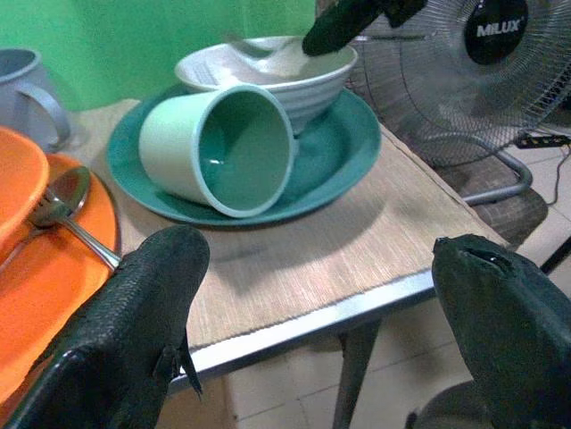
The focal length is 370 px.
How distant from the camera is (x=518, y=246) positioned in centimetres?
73.5

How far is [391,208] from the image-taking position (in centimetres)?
27.5

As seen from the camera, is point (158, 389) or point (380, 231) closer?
point (158, 389)

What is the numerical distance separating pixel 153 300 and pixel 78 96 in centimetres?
39.1

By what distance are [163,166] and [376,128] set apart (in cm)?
16.7

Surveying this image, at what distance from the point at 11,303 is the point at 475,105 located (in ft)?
2.130

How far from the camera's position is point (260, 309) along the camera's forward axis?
217 mm

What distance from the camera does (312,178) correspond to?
285 mm

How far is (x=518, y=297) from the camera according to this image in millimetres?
67

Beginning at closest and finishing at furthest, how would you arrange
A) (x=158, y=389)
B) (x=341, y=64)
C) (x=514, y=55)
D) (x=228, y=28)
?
(x=158, y=389), (x=341, y=64), (x=228, y=28), (x=514, y=55)

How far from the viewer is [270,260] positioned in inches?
9.54

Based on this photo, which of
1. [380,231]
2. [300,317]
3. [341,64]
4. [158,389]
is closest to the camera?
[158,389]

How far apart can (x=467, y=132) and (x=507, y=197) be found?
0.444ft

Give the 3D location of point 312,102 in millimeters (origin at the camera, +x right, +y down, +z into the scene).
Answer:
(18, -85, 276)

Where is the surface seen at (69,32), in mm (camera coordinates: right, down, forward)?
(-208, -171, 341)

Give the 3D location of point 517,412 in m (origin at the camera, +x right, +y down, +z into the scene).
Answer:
(0.041, 0.036, 0.066)

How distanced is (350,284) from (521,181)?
1.892 feet

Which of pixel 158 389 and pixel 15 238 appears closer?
pixel 158 389

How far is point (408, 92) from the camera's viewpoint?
559 millimetres

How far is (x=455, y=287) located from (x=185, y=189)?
169 millimetres

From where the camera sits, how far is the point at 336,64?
32.9cm

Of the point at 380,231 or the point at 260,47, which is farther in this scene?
the point at 260,47

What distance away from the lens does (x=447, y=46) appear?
1.692 feet
